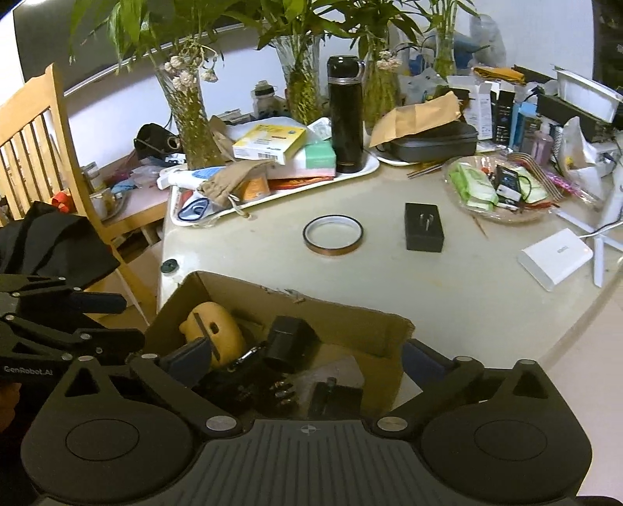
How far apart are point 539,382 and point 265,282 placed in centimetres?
35.1

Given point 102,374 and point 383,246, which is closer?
point 102,374

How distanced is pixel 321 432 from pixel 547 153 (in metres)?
0.796

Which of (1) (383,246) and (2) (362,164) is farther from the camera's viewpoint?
(2) (362,164)

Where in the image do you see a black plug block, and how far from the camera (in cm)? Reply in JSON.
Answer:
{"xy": [425, 228], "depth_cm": 38.6}

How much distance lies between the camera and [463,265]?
1.208 ft

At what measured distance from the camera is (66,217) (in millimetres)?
487

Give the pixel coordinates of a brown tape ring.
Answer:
[333, 236]

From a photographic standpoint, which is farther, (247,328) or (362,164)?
(362,164)

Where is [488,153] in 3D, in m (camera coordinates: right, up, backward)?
(0.459, 0.297, -0.600)

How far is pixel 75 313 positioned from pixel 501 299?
471mm

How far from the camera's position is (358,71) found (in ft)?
1.393

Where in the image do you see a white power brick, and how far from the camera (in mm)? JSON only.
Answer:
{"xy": [555, 257], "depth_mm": 322}

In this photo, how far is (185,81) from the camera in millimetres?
302

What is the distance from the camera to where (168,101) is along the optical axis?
48.5cm

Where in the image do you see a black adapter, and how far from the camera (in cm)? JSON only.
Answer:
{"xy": [288, 343], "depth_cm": 27.4}

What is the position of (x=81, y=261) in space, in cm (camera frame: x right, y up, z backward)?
(-49.4, 1.9, -49.3)

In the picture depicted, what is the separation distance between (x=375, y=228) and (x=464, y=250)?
143 millimetres

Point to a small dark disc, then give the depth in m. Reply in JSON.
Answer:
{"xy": [169, 267], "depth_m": 0.425}

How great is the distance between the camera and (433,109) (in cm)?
49.5

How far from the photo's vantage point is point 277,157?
48.8 cm

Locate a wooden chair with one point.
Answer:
(39, 136)

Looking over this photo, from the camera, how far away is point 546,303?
299mm
